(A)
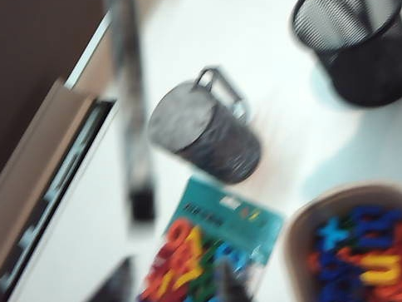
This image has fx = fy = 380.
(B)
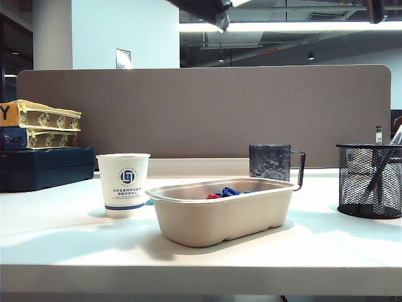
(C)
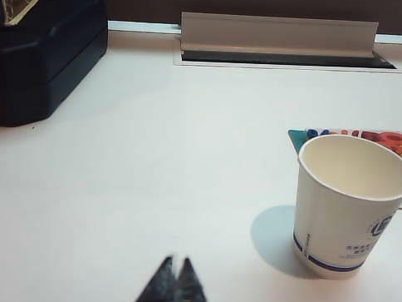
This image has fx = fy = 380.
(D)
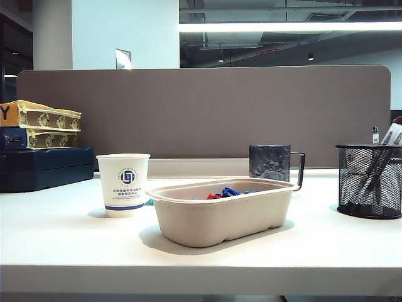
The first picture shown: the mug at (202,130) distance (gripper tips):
23.7 centimetres
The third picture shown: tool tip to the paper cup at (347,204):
16.3 centimetres
